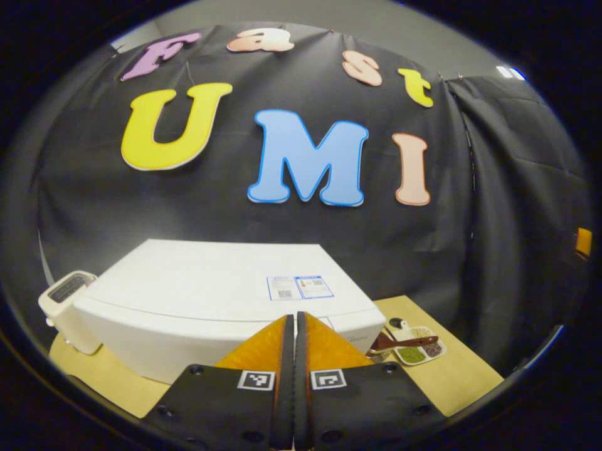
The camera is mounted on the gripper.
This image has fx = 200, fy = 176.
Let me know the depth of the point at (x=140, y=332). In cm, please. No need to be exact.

14 centimeters

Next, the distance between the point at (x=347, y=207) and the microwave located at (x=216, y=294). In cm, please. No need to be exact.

49 centimeters

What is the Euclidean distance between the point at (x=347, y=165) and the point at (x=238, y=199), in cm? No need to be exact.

35 centimeters

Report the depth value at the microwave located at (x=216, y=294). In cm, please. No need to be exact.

23 centimeters

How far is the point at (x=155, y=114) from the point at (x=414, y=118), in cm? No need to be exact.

91 centimeters

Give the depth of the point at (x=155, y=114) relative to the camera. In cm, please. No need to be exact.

39 centimeters

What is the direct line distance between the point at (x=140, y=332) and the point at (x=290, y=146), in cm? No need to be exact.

58 centimeters

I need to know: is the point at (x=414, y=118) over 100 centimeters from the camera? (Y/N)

N

